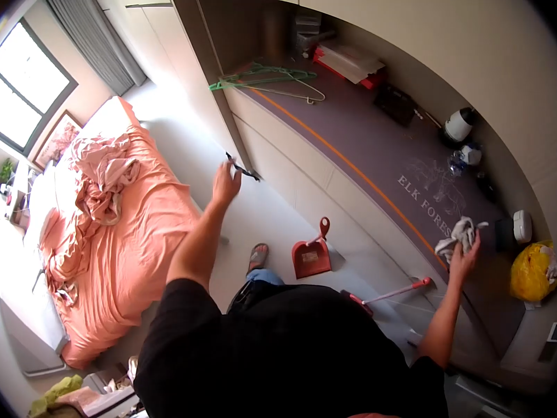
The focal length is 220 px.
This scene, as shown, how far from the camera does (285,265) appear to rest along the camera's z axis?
148.6 centimetres

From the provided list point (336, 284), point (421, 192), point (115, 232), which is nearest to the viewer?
point (421, 192)

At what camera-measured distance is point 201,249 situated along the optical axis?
44.1cm

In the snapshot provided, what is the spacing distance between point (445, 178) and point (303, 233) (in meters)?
1.290

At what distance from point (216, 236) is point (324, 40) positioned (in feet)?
2.616

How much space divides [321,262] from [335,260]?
103 mm

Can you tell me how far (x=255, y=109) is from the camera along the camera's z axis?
2.274ft

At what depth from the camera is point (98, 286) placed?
3.076ft

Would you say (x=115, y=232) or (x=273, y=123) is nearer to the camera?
(x=273, y=123)

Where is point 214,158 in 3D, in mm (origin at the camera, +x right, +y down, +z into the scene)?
(-526, -422, 1694)

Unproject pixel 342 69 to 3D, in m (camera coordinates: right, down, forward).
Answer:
(0.221, -0.476, 0.594)

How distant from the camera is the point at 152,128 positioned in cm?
177.9

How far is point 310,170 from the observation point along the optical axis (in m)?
0.747

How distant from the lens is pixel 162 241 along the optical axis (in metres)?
1.008

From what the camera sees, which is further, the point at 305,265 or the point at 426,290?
the point at 305,265

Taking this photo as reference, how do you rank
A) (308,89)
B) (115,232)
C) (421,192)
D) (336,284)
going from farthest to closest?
(336,284) → (115,232) → (308,89) → (421,192)

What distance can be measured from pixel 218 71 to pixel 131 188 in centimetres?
88.5

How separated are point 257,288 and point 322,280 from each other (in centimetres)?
90.0

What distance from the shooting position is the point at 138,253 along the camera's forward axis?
3.280 ft

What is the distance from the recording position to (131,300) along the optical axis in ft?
3.024

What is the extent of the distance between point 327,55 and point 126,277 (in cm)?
145.2

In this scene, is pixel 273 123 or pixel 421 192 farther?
pixel 273 123

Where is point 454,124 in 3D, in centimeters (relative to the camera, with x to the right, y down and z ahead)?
(58.0, -28.0, 48.5)
